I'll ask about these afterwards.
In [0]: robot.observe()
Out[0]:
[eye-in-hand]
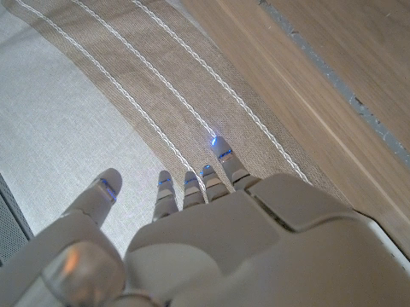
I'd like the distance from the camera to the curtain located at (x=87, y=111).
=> About 57.7 cm.
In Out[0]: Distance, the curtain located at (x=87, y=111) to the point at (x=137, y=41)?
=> About 25.3 cm.
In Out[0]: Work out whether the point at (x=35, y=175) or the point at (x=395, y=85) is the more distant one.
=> The point at (x=35, y=175).
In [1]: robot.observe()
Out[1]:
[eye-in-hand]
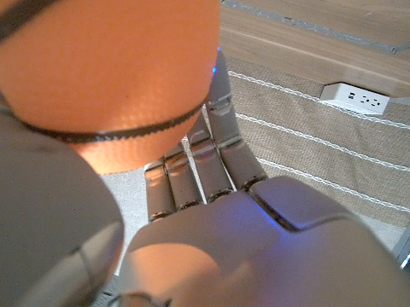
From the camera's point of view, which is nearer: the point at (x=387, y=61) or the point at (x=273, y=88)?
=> The point at (x=387, y=61).
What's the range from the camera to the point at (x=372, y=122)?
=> About 60.2 cm.
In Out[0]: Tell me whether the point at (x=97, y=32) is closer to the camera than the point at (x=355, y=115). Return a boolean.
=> False
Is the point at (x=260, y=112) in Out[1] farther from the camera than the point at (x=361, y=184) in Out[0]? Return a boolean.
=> True
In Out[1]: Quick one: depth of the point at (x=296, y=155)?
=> About 62.1 cm.
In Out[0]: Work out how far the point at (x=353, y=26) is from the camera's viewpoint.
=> About 19.4 cm.
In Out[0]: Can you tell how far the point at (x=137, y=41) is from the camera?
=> About 56.5 cm.
